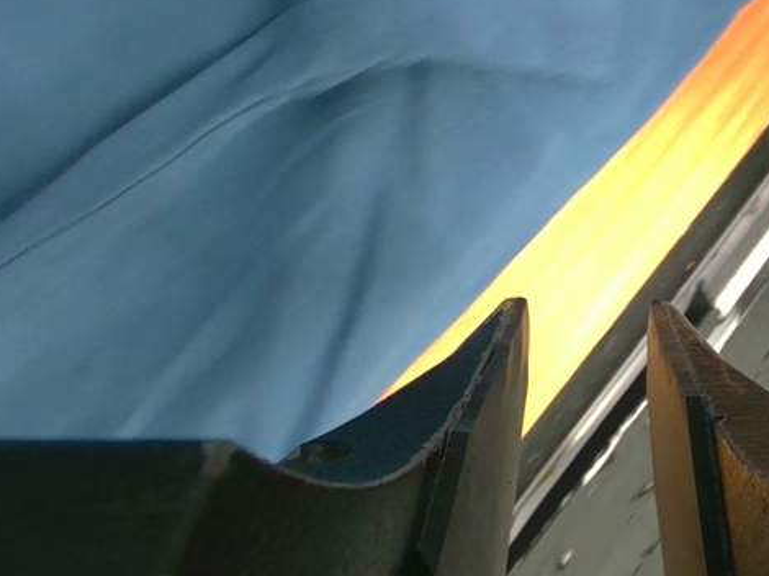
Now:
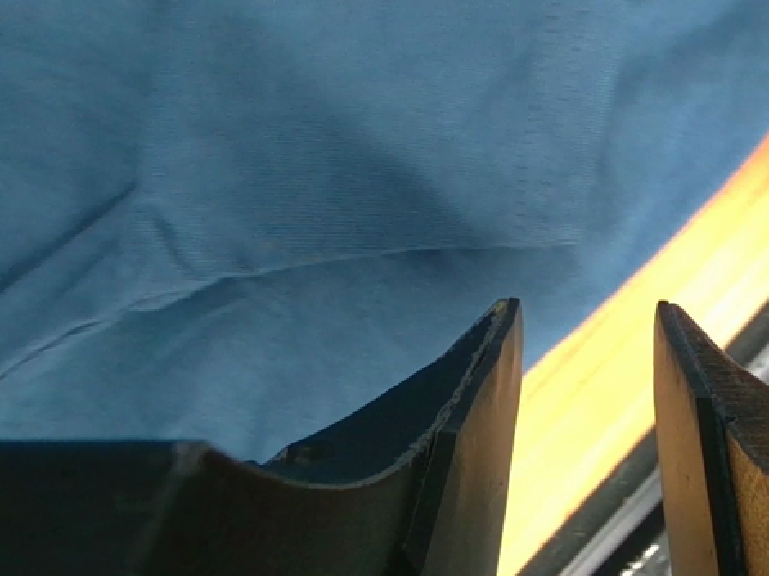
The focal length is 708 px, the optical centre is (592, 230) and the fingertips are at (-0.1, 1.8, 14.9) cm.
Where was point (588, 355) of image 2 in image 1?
[597, 212]
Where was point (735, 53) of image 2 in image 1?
out of view
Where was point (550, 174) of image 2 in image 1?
[589, 26]
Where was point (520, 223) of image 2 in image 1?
[569, 61]
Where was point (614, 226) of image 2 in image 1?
[627, 81]
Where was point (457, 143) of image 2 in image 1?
out of view
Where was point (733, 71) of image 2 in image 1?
out of view
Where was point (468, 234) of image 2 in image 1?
[533, 66]
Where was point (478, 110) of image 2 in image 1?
out of view
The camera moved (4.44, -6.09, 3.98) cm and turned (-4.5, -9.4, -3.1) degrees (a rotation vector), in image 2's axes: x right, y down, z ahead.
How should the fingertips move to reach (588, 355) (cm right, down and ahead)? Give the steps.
Match in image 1: (597, 212)
Lens distortion: small
Corrected for the turn = (597, 212) rotated by (4.5, 9.4, 3.1) degrees = (717, 159)
Disparity in y = 159 - 355 = -196 px
Pixels from centre = 159 - 230 = -71 px
Depth = (focal length * move down - pixels from centre * move ahead) / disparity = (708 * (-6.09) - (-71) * 3.98) / (-196) = (-4311.72 - (-282.58)) / (-196) = -4029.14 / (-196) = 20.6 cm
Right of the camera = (x - centre x) * depth / focal length = (588 - 592) * 20.6 / 708 = -0.1 cm
Down from the camera = (y - centre y) * depth / focal length = (355 - 230) * 20.6 / 708 = 3.6 cm
From the fingertips = (right, down, depth) - fingertips = (-0.1, 3.6, 20.6) - (-0.1, 1.8, 14.9) = (0.0, 1.8, 5.7) cm
Between the fingers? no
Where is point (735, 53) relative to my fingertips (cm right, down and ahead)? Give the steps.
Match in image 1: out of view, so can't triangulate
Depth by eye ≈ 17.0 cm
Right of the camera = (x - centre x) * depth / focal length = (735 - 592) * 17.0 / 708 = 3.4 cm
Down from the camera = (y - centre y) * depth / focal length = (53 - 230) * 17.0 / 708 = -4.2 cm
From the fingertips = (right, down, depth) - fingertips = (3.4, -4.2, 17.0) - (-0.1, 1.8, 14.9) = (3.5, -6.0, 2.1) cm
Between the fingers? no
